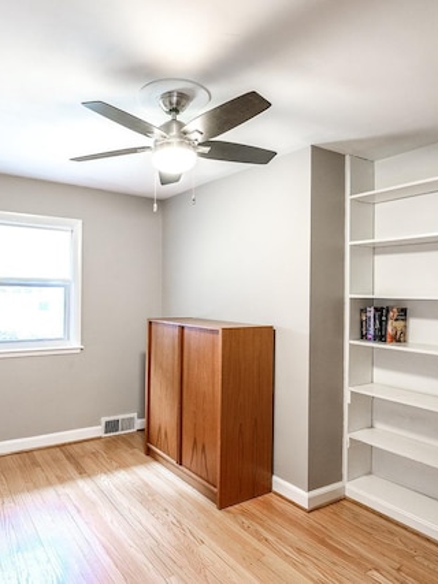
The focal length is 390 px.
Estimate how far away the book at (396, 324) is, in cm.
259.4
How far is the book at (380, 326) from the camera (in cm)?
265.6
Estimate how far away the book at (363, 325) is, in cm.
277.9
